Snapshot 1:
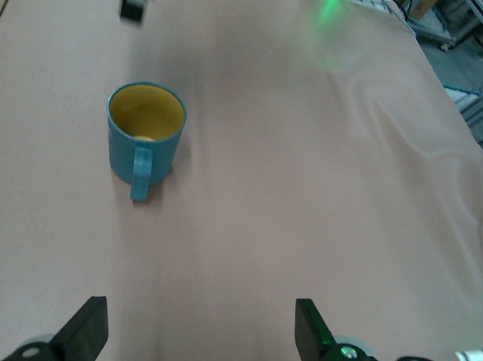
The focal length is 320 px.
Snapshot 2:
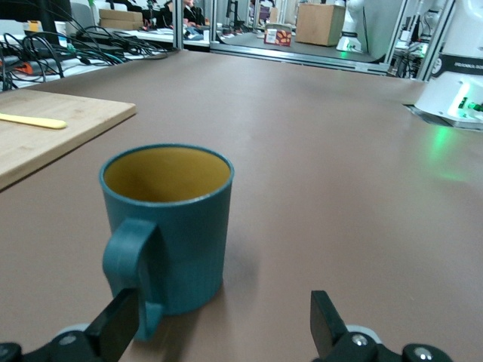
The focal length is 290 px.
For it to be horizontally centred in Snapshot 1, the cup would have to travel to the right.
